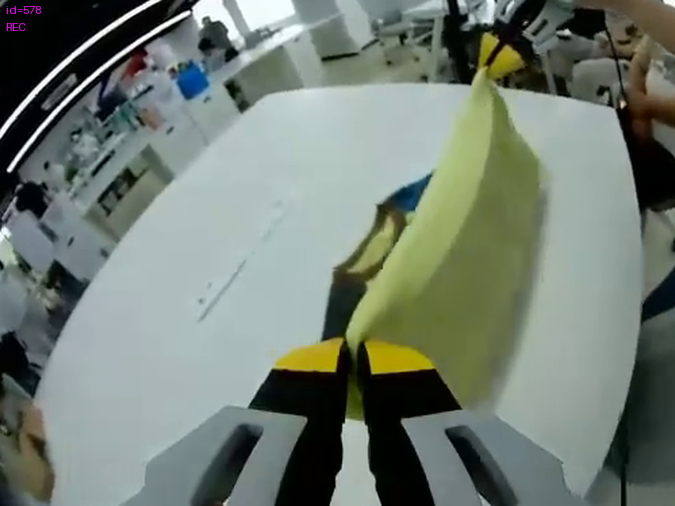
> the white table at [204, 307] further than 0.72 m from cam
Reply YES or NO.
NO.
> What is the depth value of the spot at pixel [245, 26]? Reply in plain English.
It's 4.17 m away.
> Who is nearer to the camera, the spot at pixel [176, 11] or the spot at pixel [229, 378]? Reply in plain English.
Should be the spot at pixel [229, 378].
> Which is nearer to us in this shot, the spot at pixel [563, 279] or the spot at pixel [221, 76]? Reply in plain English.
The spot at pixel [563, 279], it seems.
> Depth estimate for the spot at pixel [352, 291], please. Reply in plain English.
It's roughly 0.36 m from the lens.
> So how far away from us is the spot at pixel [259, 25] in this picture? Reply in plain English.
It's about 4.06 m away.
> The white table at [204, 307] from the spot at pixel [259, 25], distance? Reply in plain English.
I'd say 5.84 m.
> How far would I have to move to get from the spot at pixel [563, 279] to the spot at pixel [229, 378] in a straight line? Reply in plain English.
I'd say 0.44 m.
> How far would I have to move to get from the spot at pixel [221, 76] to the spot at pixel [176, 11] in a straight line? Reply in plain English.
I get 4.36 m.
